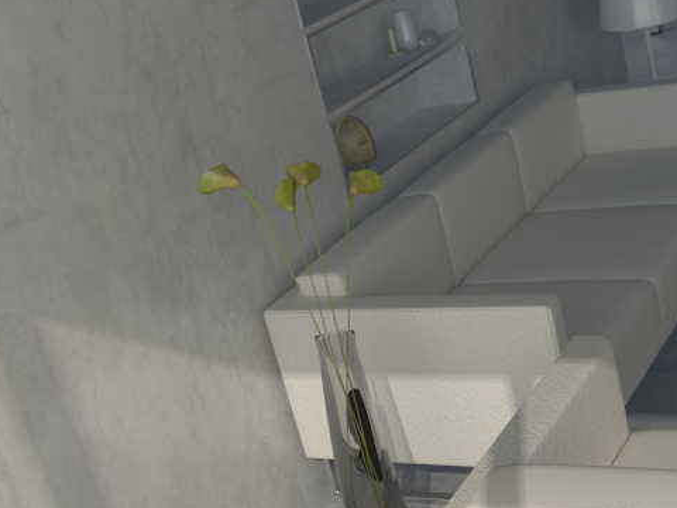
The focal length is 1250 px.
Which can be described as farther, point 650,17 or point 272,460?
point 650,17

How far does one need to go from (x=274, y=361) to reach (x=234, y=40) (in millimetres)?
837

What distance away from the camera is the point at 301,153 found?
3443 millimetres

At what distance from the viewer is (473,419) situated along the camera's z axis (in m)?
3.01

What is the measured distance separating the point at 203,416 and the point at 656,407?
127cm

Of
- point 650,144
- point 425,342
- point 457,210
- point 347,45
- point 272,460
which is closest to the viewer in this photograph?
point 425,342

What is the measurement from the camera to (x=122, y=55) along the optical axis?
2870 mm

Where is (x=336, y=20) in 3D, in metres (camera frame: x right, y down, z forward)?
(0.00, -0.67, 3.61)

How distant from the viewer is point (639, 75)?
6958 millimetres

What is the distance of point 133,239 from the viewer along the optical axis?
2875 mm

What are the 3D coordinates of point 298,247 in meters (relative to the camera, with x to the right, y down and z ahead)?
(-0.11, -0.02, 3.41)

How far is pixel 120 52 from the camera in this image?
9.40ft

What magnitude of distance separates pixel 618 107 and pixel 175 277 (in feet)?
6.80

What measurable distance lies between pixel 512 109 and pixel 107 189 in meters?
1.85

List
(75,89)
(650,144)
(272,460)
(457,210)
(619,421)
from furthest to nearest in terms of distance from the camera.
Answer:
(650,144) > (457,210) > (272,460) > (75,89) > (619,421)

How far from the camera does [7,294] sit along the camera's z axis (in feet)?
8.41

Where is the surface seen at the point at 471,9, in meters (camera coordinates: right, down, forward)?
(0.46, -0.85, 4.33)

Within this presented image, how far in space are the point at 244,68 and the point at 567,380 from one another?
51.0 inches

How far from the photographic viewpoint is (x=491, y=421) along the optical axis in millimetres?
2988

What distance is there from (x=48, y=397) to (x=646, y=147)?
256cm

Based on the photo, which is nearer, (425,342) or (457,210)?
(425,342)

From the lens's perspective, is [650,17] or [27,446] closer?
[27,446]

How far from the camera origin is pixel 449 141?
164 inches
